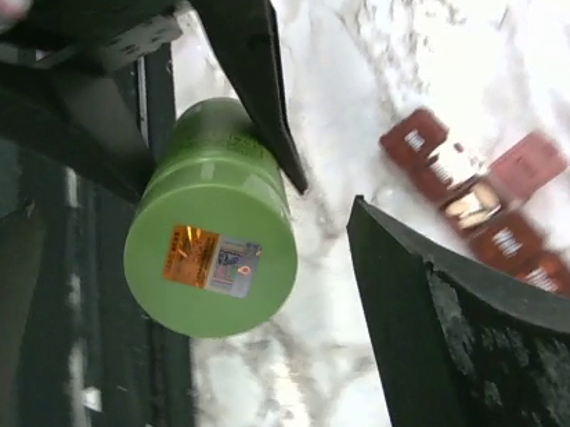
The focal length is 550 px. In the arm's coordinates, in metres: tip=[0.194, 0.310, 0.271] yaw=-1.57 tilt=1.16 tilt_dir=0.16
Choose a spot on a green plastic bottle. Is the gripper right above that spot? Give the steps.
Green plastic bottle: pixel (210, 259)
Where the gripper would land: (194, 219)
Error right in the picture ≈ 0.002 m
Error up in the picture ≈ -0.010 m
Picture right, in the arm's axes = (cos(yaw), sin(yaw)) = (cos(-1.57), sin(-1.57)) = (0.001, -1.000)
Picture up, in the arm's axes = (-sin(yaw), cos(yaw)) = (1.000, 0.001)
Move = error right * picture right + error up * picture up = 0.002 * (0.001, -1.000) + (-0.010) * (1.000, 0.001) = (-0.010, -0.002) m
Target = tip + move = (0.194, 0.310) + (-0.010, -0.002) = (0.184, 0.308) m
Length of the move = sqrt((-0.010)^2 + (-0.002)^2) = 0.010 m
Lined up (within 0.02 m)? 0.010 < 0.02, so yes
